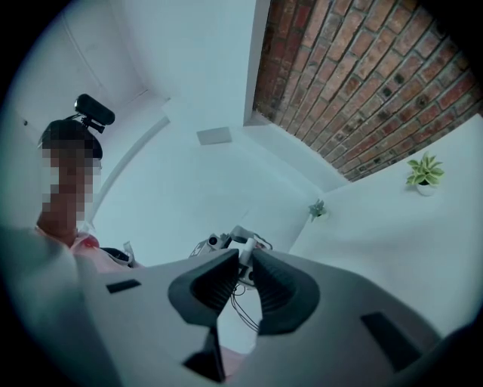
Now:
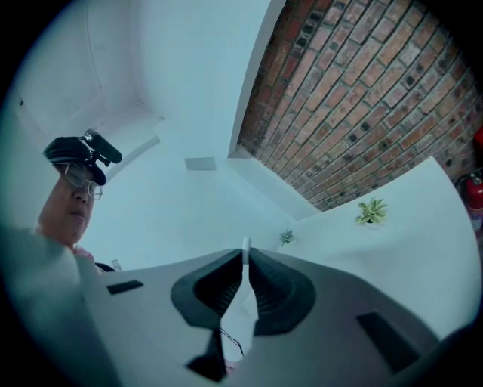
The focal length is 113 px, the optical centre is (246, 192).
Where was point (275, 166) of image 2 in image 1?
[298, 131]
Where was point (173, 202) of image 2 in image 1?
[190, 179]
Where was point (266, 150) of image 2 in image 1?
[287, 112]
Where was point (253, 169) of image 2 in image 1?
[274, 136]
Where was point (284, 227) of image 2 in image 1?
[314, 199]
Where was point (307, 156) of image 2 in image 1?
[336, 114]
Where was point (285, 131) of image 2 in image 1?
[308, 87]
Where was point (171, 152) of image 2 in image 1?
[183, 130]
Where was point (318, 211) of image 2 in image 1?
[349, 182]
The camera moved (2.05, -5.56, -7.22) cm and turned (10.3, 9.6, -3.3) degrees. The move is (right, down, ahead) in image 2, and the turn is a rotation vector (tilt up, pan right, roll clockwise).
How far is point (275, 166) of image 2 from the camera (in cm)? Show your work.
Match in image 1: (298, 131)
Lens distortion: too large to triangulate
Depth ≈ 78.4 cm
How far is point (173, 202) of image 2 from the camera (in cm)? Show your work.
Match in image 1: (190, 179)
Lens distortion: too large to triangulate
Depth ≈ 72.1 cm
